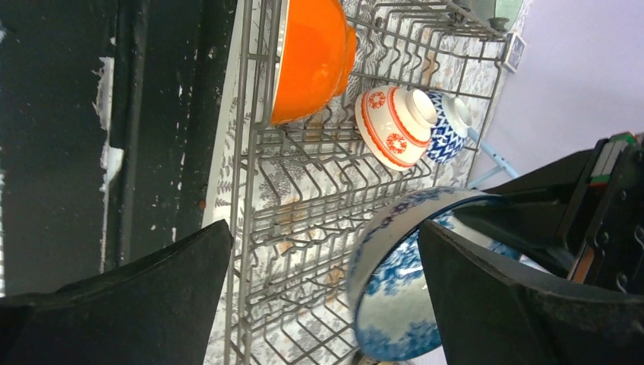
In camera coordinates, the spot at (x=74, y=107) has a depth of 22.4 cm.
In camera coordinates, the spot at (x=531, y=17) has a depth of 74.3 cm.
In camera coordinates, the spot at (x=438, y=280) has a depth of 12.2 cm.
